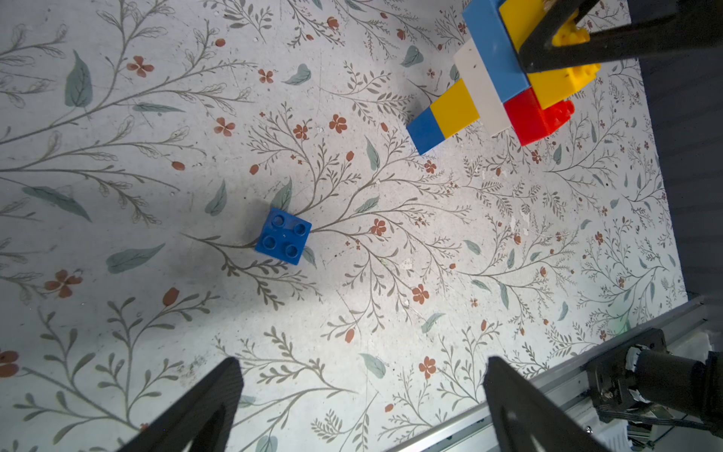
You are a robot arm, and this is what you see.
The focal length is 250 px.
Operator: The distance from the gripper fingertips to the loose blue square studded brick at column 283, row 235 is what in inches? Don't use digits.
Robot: Four inches.
